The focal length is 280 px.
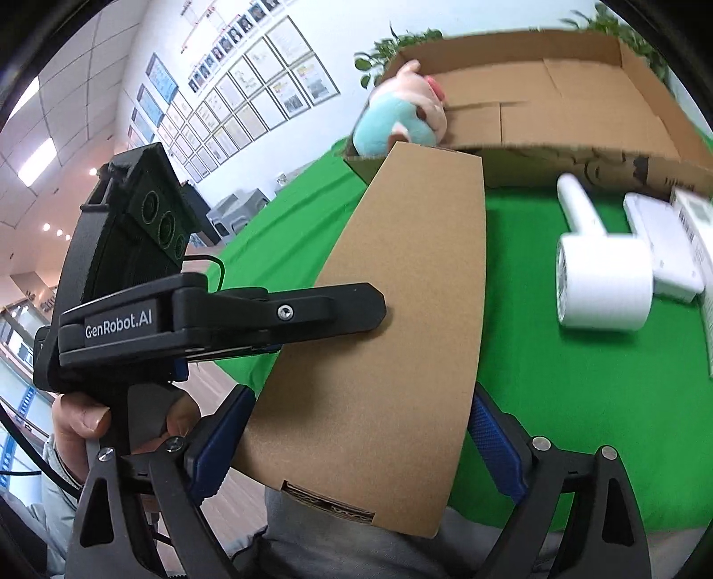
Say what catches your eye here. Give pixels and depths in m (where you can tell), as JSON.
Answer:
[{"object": "white hair dryer", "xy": [597, 267]}, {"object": "large open cardboard carton", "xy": [556, 98]}, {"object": "box", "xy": [401, 311], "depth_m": 0.120}, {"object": "green tablecloth", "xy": [556, 401], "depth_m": 0.134}]

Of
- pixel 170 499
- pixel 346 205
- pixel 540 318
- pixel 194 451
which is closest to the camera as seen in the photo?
pixel 170 499

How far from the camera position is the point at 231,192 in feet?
8.800

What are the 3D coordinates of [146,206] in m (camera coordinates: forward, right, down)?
(0.092, -0.095, -0.046)

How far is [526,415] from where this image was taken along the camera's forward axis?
0.139 m

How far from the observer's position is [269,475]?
88 mm

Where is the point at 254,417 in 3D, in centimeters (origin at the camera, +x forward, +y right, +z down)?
(9.9, -4.1, 4.4)

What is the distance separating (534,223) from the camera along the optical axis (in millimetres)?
201

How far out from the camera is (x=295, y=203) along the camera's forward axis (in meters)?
0.508

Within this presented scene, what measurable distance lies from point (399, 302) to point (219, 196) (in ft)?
11.579

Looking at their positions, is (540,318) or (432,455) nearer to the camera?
(432,455)

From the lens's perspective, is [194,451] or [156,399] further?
[156,399]

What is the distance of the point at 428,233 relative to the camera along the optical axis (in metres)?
0.145

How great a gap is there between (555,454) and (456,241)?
0.115 metres

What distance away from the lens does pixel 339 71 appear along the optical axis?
1.129 meters

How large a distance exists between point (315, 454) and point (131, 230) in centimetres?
12.3

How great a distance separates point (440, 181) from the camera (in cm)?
17.1

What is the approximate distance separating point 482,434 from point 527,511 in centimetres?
4.6
